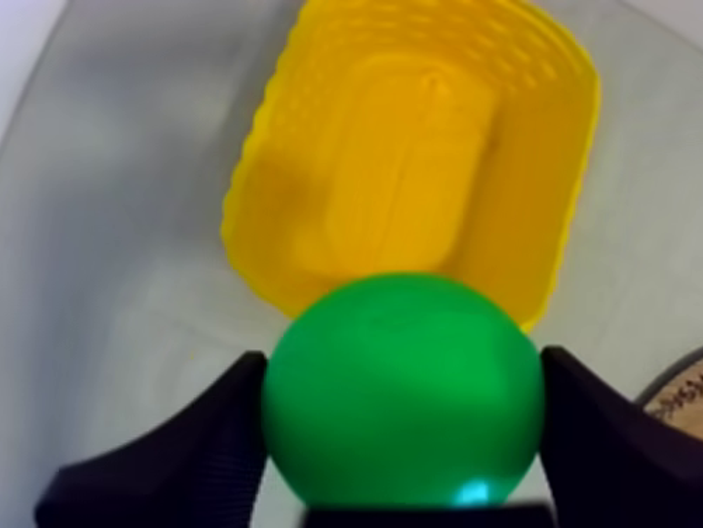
Q1. Which object has the greater depth, the spot at pixel (517, 391) or the spot at pixel (622, 65)?
A1. spot at pixel (622, 65)

Q2. Along the optical axis, what's the offset from the spot at pixel (578, 73) to the spot at pixel (651, 393) in meters? Leave out the unit.
A2. 0.100

Q3. how far away is the spot at pixel (42, 268) from the camera in this shot
In meters, please. Leave out the unit.
A3. 0.402

Q4. what is distance of the spot at pixel (368, 169) to the camera
In meters, please. Leave out the unit.
A4. 0.399

Q5. More than 0.2 m between the camera and the spot at pixel (38, 343)? (Y/N)
A5. Y

Q6. The spot at pixel (651, 393) from the spot at pixel (578, 73), distance in meters? Leave out the unit.
A6. 0.280

